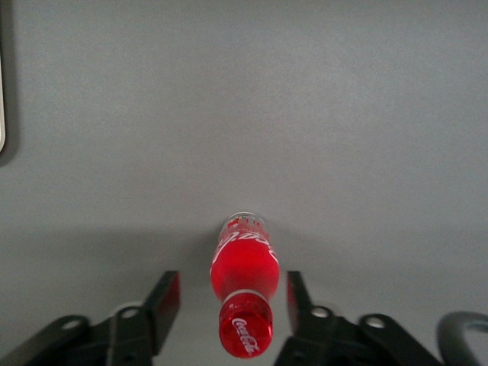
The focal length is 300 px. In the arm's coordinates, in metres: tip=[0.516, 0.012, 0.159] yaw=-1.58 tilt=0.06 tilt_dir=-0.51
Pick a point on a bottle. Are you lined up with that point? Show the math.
Bottle: pixel (244, 264)
Going straight down, the gripper lands at: (231, 260)
Offset right in the image ≈ 0.009 m
Offset up in the image ≈ -0.002 m
Image right, in the arm's axes = (cos(yaw), sin(yaw)) = (cos(-1.58), sin(-1.58)) = (-0.009, -1.000)
Image up, in the arm's axes = (-sin(yaw), cos(yaw)) = (1.000, -0.009)
Move = offset right * image right + offset up * image up = 0.009 * (-0.009, -1.000) + (-0.002) * (1.000, -0.009) = (-0.002, -0.009) m
New position = tip + move = (0.516, 0.012) + (-0.002, -0.009) = (0.514, 0.003) m
Length of the move = sqrt((-0.002)^2 + (-0.009)^2) = 0.009 m
Lined up (within 0.02 m)? 0.009 < 0.02, so yes
